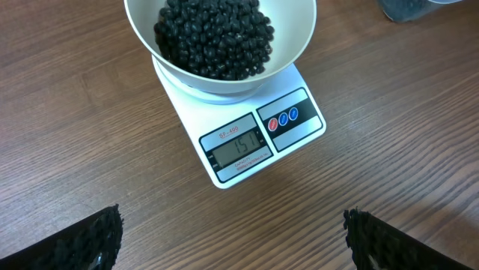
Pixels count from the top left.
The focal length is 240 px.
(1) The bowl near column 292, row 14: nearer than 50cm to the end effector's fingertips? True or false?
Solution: true
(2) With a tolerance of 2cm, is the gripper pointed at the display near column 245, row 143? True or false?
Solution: false
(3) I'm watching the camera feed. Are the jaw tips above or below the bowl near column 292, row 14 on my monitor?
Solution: below
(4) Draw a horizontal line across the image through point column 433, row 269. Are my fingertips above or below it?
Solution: above
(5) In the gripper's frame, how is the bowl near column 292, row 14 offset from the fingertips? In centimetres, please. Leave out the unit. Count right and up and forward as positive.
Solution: (5.4, 7.4, 21.3)
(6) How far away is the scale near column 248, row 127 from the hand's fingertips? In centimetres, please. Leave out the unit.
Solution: 18.4
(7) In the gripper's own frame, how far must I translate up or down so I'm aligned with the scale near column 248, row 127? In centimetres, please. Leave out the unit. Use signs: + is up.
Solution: -4.0
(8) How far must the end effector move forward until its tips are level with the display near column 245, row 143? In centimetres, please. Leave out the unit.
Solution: 16.9
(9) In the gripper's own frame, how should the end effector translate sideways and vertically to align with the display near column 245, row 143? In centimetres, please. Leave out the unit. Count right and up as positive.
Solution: (0.5, -5.5)
